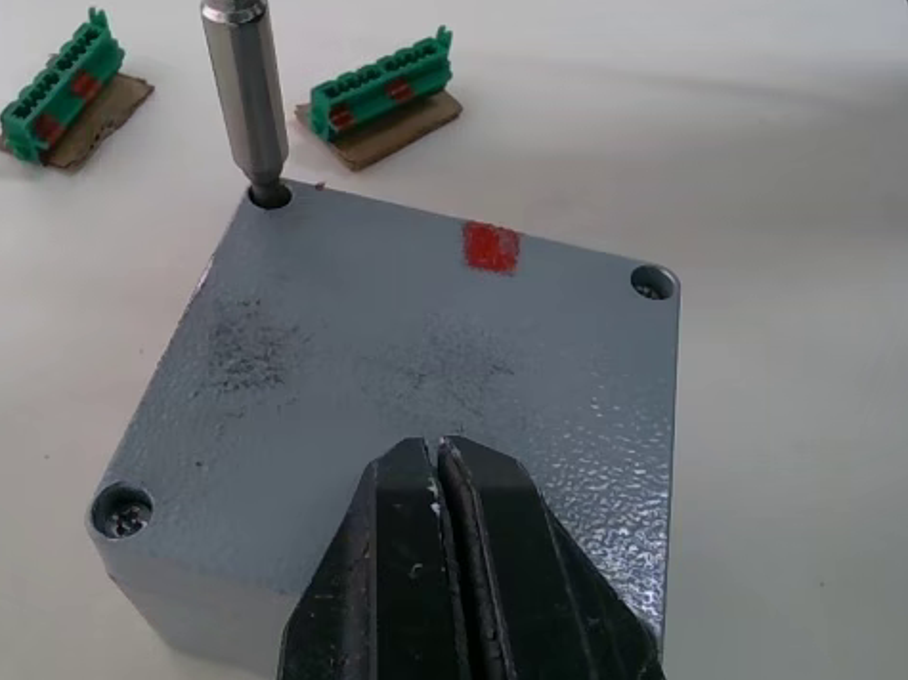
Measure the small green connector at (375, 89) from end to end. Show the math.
Physical span ≈ 4.4 cm
Edge pixels: (310, 120), (448, 55)
Apparent span = √((448 - 310)² + (120 - 55)²) = 153 px
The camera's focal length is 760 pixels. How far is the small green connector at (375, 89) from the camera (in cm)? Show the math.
Distance = focal length × physical span / apparent span = 760 × 4.4 / 153 = 21.9 cm
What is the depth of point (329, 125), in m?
0.201
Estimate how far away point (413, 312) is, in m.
0.115
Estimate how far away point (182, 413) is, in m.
0.104
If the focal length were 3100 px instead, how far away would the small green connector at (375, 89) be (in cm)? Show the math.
Distance = focal length × physical span / apparent span = 3100 × 4.4 / 153 = 89.2 cm
